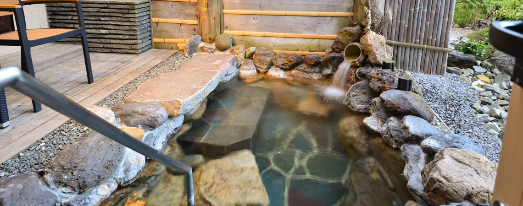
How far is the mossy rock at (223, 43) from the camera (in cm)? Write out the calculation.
Edge pixels: (214, 42), (234, 43)
Real size ≈ 30.5 cm
Size in pixels = √((234 − 214)² + (43 − 42)²) = 20 px
Focal length ≈ 340 px
Distance = focal length × real size / size in pixels = 340 × 30.5 / 20 = 518.5 cm
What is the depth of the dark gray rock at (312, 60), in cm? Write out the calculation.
Edge pixels: (304, 59), (322, 58)
Real size ≈ 27.6 cm
Size in pixels = √((322 − 304)² + (59 − 58)²) = 18 px
Distance = focal length × real size / size in pixels = 340 × 27.6 / 18 = 521.3 cm
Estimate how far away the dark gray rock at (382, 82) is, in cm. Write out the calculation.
Edge pixels: (366, 77), (398, 77)
Real size ≈ 34.1 cm
Size in pixels = 398 − 366 = 32 px
Distance = focal length × real size / size in pixels = 340 × 34.1 / 32 = 362.3 cm
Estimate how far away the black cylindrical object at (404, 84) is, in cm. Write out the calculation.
Edge pixels: (405, 76), (405, 90)
Real size ≈ 14.6 cm
Size in pixels = 90 − 76 = 14 px
Distance = focal length × real size / size in pixels = 340 × 14.6 / 14 = 354.6 cm
